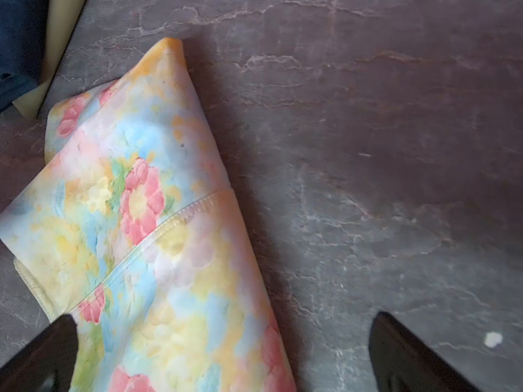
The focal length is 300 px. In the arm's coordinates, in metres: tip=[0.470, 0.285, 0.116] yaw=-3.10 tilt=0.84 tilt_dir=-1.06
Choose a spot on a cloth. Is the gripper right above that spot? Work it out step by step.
Cloth: at (124, 232)
Going straight down, the gripper lands at: (294, 295)
Offset right in the image: about -0.099 m
Offset up in the image: about 0.033 m
Image right, in the arm's axes = (cos(yaw), sin(yaw)) = (cos(-3.10), sin(-3.10)) = (-0.999, -0.042)
Image up, in the arm's axes = (-sin(yaw), cos(yaw)) = (0.042, -0.999)
Move = offset right * image right + offset up * image up = -0.099 * (-0.999, -0.042) + 0.033 * (0.042, -0.999) = (0.100, -0.029) m
Goal = tip + move = (0.470, 0.285) + (0.100, -0.029) = (0.570, 0.256) m
Distance to move = sqrt(0.100^2 + (-0.029)^2) = 0.104 m
Lined up (within 0.02 m)? 0.104 >= 0.02, so no
